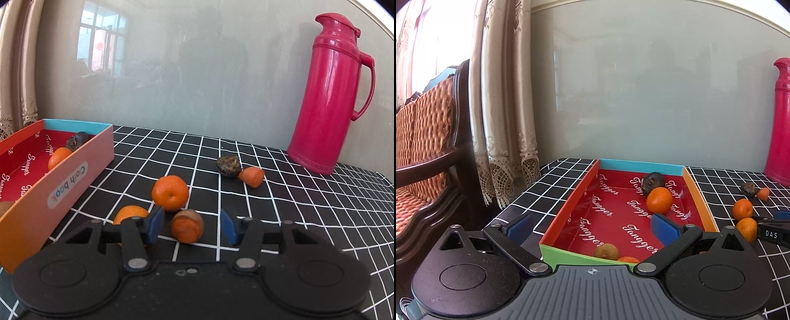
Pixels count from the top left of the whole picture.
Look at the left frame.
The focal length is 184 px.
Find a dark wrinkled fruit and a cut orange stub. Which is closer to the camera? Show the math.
Dark wrinkled fruit: pixel (228, 166), depth ≈ 27.4 cm
Cut orange stub: pixel (187, 226), depth ≈ 15.7 cm
Compare the depths: 15.7 < 27.4
Closer to the camera: cut orange stub
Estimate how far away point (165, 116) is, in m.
0.450
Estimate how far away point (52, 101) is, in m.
0.447
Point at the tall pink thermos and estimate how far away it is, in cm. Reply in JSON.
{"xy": [330, 98], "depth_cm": 28.4}
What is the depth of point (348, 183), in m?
0.324
